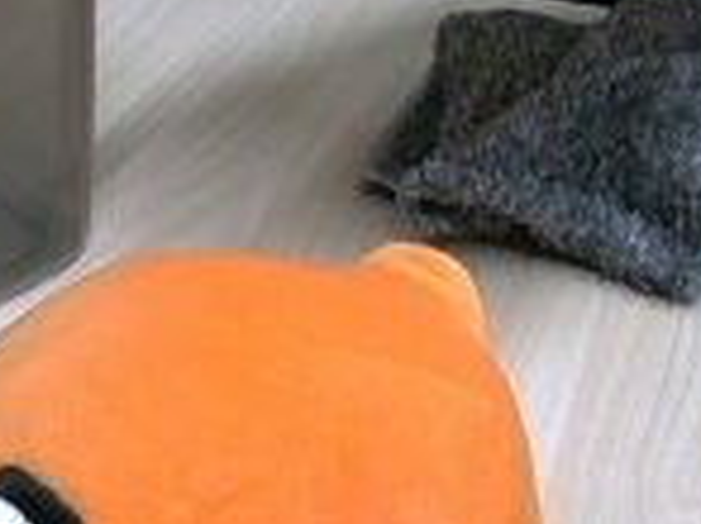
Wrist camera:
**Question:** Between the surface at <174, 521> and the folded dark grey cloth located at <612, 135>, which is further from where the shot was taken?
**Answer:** The folded dark grey cloth located at <612, 135> is farther.

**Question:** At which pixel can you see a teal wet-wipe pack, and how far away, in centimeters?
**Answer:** This image doesn't seem to have a teal wet-wipe pack in it.

